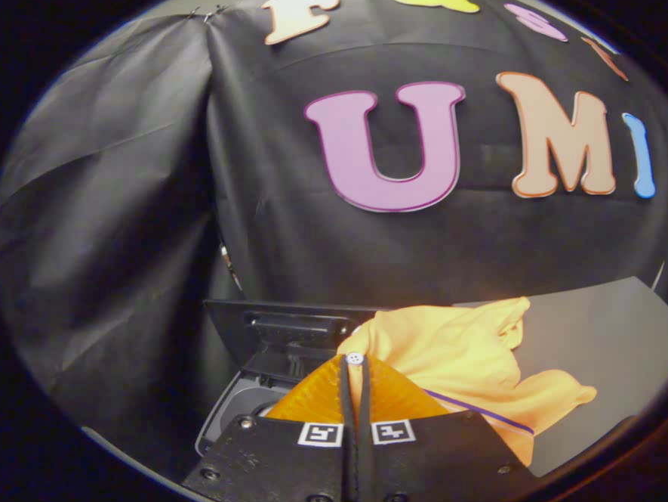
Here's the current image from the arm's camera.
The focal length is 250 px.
Prompt: Where along the depth axis is the spot at (414, 119), counting from the camera (millimeters)? Just the number.
Response: 373

Prompt: Seen from the camera, which is farther off, the spot at (435, 157) or the spot at (407, 202)?
Response: spot at (407, 202)

Prompt: I want to know how far the spot at (258, 149) is from the camera. Give it in millimeters. Just the number.
Response: 483

Prompt: Depth check: which is nearer the camera, the spot at (435, 131) or the spot at (364, 288)?
Response: spot at (435, 131)

Prompt: From the camera, how far is the spot at (444, 180) (millimeters)? Just the number.
Response: 411

